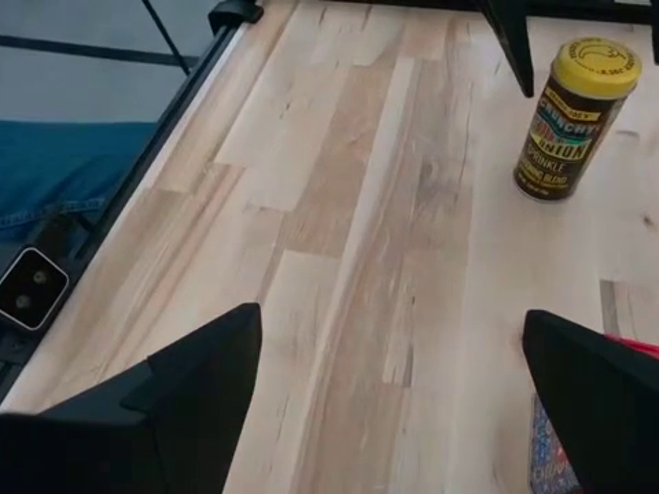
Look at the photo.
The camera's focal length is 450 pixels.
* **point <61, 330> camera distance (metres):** 0.313
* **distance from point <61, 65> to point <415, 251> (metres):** 2.082
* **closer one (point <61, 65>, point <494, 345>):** point <494, 345>
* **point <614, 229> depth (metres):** 0.317
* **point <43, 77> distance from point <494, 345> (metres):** 2.131
